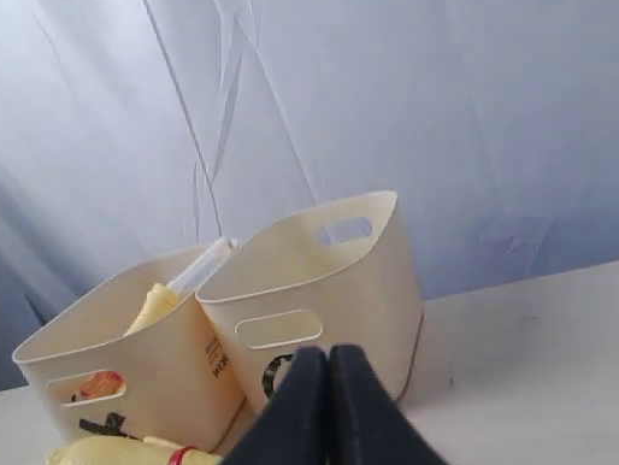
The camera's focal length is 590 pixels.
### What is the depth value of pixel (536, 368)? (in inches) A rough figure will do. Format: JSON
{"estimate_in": 20}

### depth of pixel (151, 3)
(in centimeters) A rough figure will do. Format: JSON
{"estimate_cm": 80}

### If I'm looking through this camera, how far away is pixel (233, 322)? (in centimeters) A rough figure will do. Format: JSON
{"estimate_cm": 52}

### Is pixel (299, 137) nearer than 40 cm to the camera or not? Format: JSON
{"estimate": false}

